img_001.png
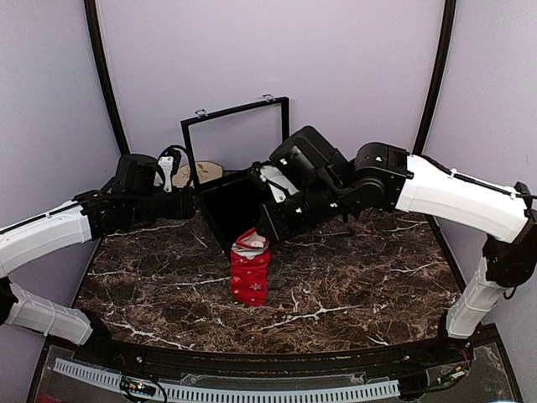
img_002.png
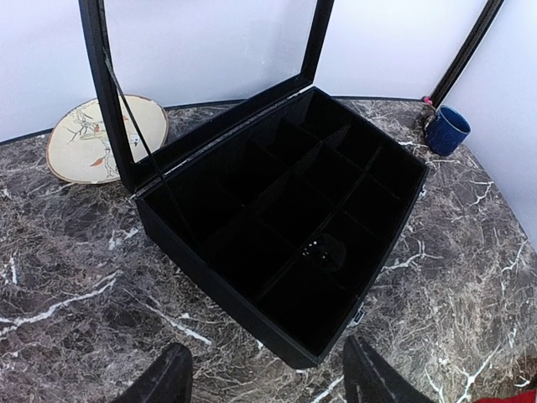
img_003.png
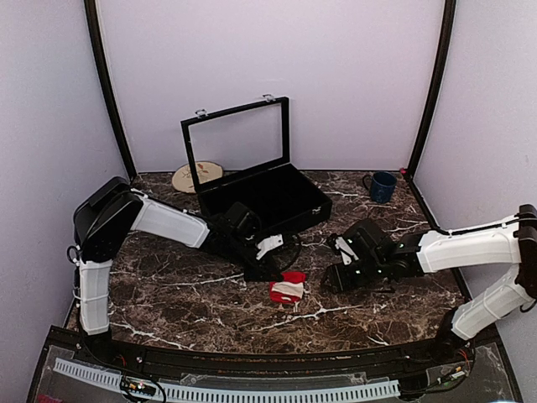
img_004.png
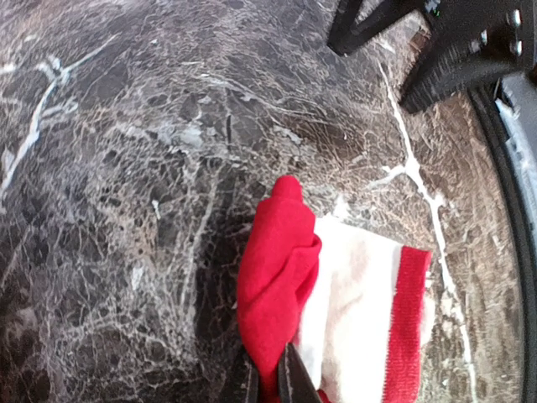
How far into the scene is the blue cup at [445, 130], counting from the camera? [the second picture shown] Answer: 0.516 m.
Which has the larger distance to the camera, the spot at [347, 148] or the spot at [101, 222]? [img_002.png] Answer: The spot at [347, 148].
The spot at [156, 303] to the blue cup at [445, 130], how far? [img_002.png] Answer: 0.619 m.
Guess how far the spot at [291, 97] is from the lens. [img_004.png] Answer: 0.158 m.
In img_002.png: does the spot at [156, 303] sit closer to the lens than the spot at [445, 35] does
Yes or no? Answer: Yes.
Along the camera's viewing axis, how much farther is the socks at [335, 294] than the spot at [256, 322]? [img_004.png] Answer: 0.025 m.
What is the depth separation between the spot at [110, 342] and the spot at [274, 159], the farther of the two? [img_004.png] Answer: 0.049 m.
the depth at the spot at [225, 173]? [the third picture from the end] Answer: 0.382 m.
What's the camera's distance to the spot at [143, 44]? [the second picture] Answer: 0.380 m.
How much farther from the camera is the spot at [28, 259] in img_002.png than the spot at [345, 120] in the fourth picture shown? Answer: 0.119 m.
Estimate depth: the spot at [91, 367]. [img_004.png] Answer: 0.084 m.
